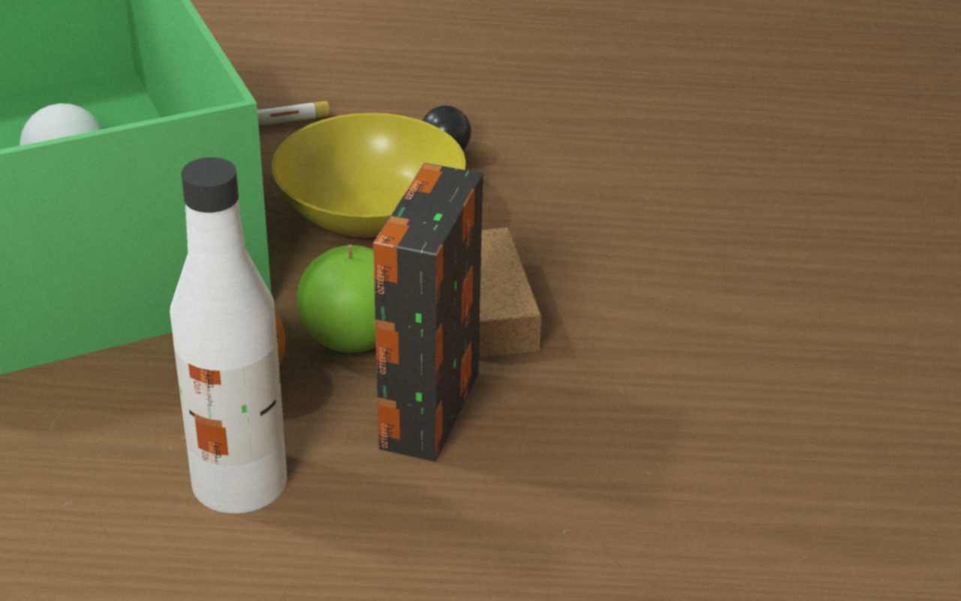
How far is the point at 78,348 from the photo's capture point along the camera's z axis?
1103 mm

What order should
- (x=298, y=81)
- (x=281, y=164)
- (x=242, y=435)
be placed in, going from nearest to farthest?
(x=242, y=435) < (x=281, y=164) < (x=298, y=81)

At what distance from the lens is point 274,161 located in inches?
48.25

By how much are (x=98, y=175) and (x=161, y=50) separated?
276 millimetres

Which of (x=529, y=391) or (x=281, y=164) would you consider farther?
(x=281, y=164)

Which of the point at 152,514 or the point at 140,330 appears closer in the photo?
the point at 152,514

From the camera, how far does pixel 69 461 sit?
1.021 metres

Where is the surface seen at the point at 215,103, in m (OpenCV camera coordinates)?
(-0.189, -0.141, 1.140)

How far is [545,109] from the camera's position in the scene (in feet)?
4.543

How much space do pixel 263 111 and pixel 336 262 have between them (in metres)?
0.309

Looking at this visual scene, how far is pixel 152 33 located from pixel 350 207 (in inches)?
8.86

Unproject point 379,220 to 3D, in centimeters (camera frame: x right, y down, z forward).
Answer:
(-7.4, -5.9, 117.3)

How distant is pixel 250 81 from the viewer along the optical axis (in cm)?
141.4

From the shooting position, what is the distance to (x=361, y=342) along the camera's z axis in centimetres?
108.4

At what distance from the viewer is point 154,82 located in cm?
134.4

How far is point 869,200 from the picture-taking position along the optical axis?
4.200 feet

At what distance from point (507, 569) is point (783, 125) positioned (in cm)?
57.5
